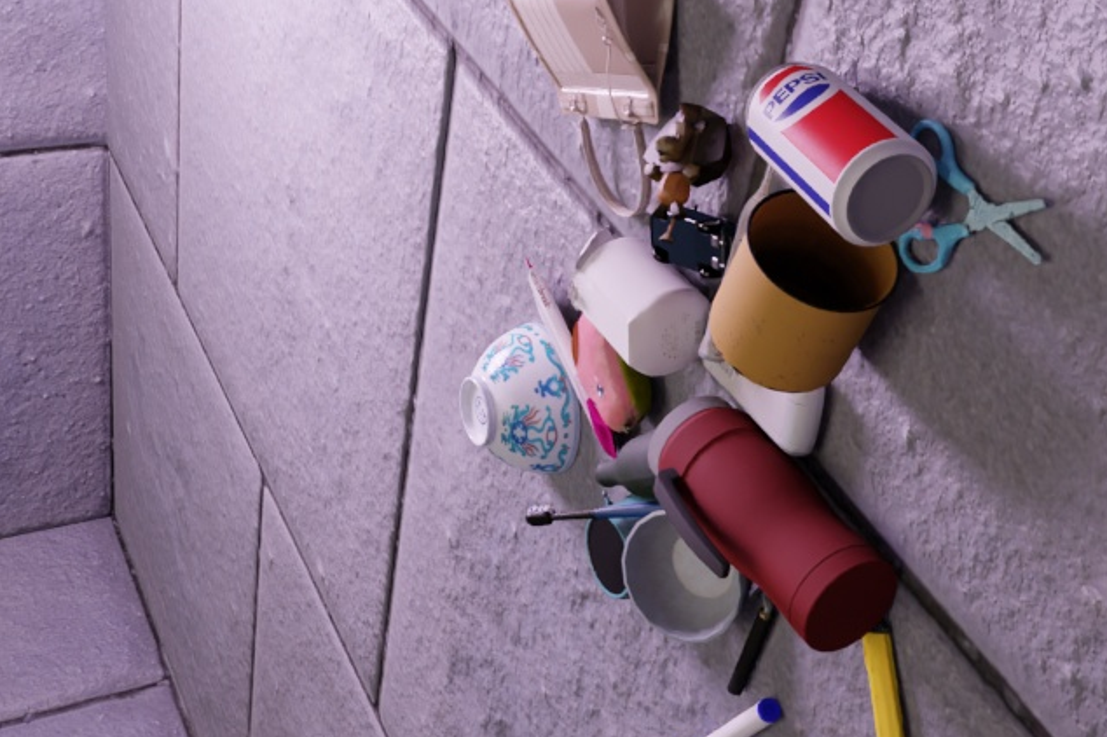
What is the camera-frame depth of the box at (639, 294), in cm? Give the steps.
Opposite edges: (576, 258), (697, 357)
Real size across the view ~ 12.1 cm
Size in the image = sqrt((697 - 576)**2 + (357 - 258)**2) = 156 px
Focal length ~ 1600 px
Distance from the camera = focal length * real size / size in the image = 1600 * 12.1 / 156 = 124.1 cm
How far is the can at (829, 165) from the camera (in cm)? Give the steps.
Opposite edges: (764, 76), (916, 224)
Real size across the view ~ 13.0 cm
Size in the image = sqrt((916 - 764)**2 + (224 - 76)**2) = 212 px
Distance from the camera = focal length * real size / size in the image = 1600 * 13.0 / 212 = 98.1 cm
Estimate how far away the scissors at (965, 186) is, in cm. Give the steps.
Opposite edges: (933, 119), (933, 274)
Real size across the view ~ 9.1 cm
Size in the image = 274 - 119 = 155 px
Distance from the camera = focal length * real size / size in the image = 1600 * 9.1 / 155 = 93.9 cm
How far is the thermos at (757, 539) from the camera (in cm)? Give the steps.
Opposite edges: (666, 415), (868, 633)
Real size across the view ~ 20.5 cm
Size in the image = sqrt((868 - 666)**2 + (633 - 415)**2) = 297 px
Distance from the camera = focal length * real size / size in the image = 1600 * 20.5 / 297 = 110.4 cm
